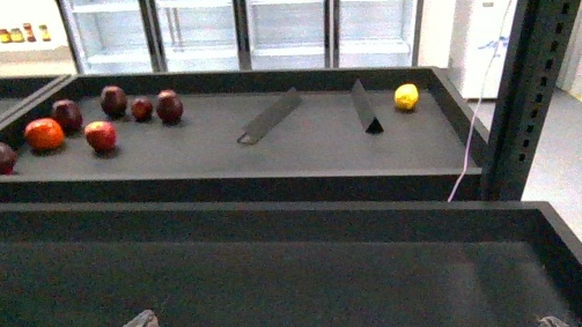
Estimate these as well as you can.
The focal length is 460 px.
narrower than 0.033 m, the apple at (102,131)?
A: Yes B: No
Answer: B
